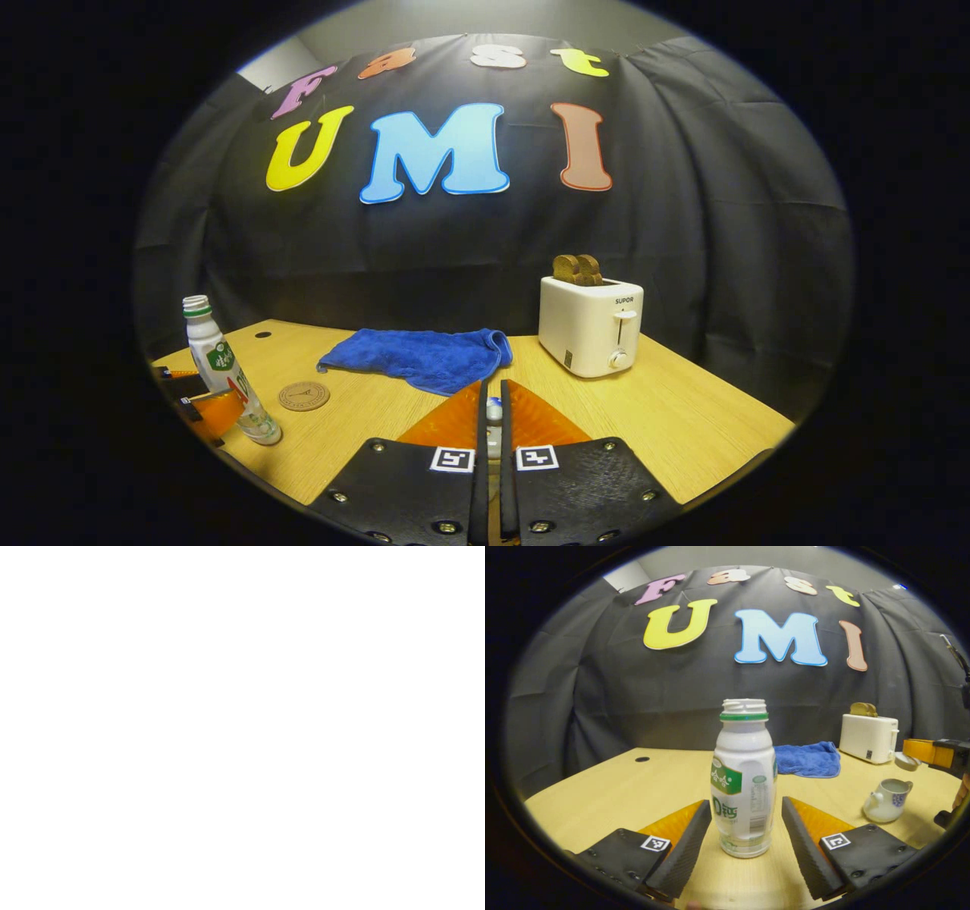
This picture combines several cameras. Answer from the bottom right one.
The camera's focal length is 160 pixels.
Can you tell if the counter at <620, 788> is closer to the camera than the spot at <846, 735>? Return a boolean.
True
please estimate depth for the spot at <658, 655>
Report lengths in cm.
About 58.4 cm
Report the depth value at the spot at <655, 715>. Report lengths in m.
About 0.629 m
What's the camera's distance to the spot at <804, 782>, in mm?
About 327 mm
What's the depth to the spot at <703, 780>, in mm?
About 399 mm
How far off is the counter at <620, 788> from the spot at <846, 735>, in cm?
About 76.6 cm
